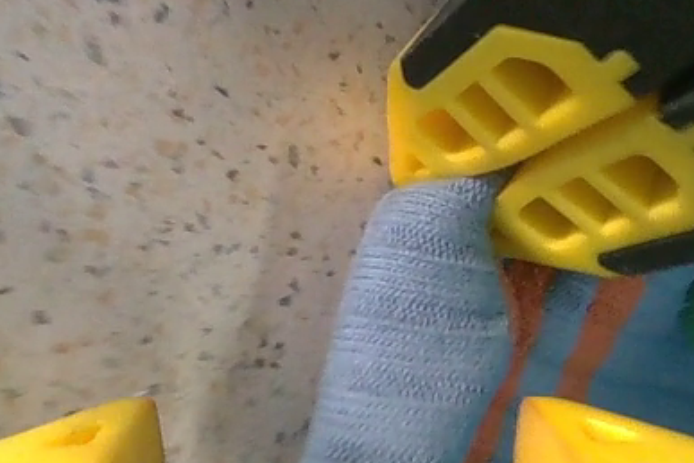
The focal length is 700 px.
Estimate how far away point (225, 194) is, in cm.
13.8
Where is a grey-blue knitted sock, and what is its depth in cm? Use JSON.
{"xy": [420, 354], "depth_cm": 12.0}
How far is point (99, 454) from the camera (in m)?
0.074
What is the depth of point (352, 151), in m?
0.152
